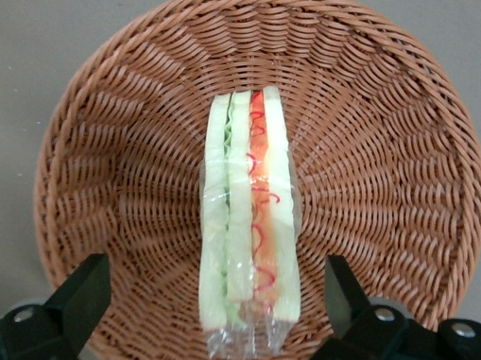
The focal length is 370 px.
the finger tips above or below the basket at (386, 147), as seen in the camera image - below
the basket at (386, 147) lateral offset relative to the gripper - 11.7 cm right
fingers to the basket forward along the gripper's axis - 11.6 cm
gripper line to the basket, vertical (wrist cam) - 3.0 cm up
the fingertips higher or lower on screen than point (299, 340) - higher
